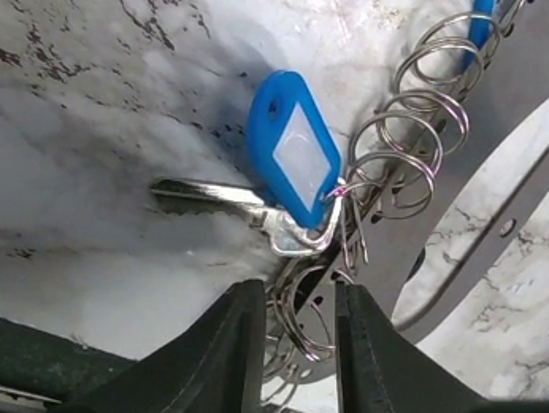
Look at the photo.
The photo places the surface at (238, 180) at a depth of 15.2 centimeters.
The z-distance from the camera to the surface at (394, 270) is 18.7 centimeters.
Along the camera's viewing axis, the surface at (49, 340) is 15.4 centimeters out.
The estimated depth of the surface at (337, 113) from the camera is 15.5 centimeters.
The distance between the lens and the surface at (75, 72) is 12.0 centimeters.
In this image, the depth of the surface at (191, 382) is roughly 8.7 centimeters.
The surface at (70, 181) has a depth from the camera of 13.2 centimeters.
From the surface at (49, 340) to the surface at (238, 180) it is 6.0 centimeters.
